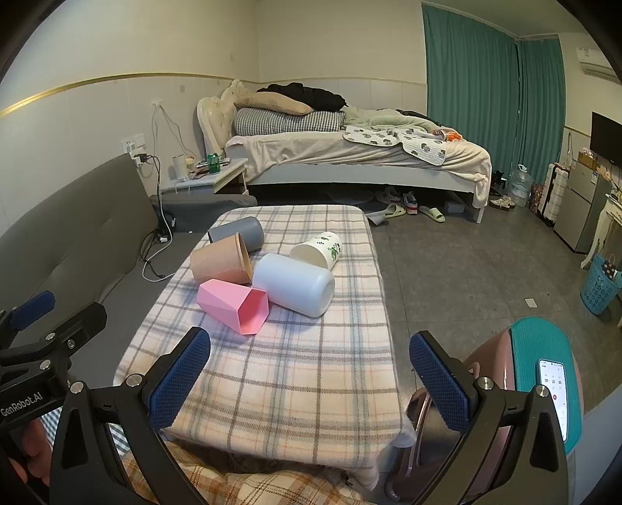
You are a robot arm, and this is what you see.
farther from camera (the grey cup at pixel (236, 233) vs the spot at (178, 175)) ... the spot at (178, 175)
depth reading for the pale blue cup at pixel (294, 284) ... 31.3 centimeters
measured depth of the white printed cup at pixel (316, 249) ... 36.2 centimeters
depth reading for the pink faceted cup at pixel (232, 305) ... 28.5 centimeters
